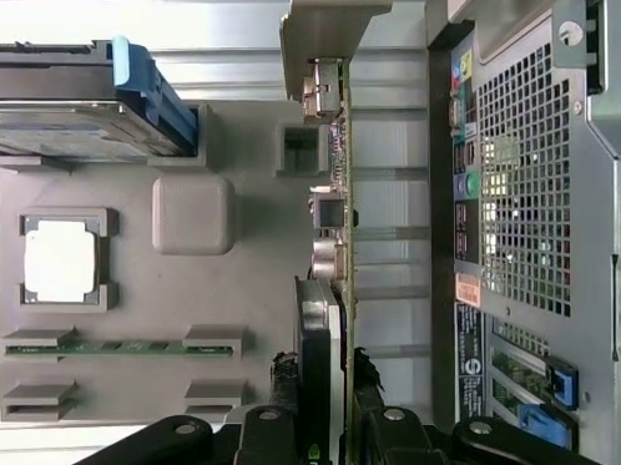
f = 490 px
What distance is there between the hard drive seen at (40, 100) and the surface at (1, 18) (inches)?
8.3 in

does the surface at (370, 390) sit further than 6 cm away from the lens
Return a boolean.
true

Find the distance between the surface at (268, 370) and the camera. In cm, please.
32.0 cm

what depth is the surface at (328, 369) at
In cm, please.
13.4 cm

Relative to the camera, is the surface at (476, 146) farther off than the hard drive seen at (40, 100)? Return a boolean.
true

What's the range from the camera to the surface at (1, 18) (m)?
0.314 m

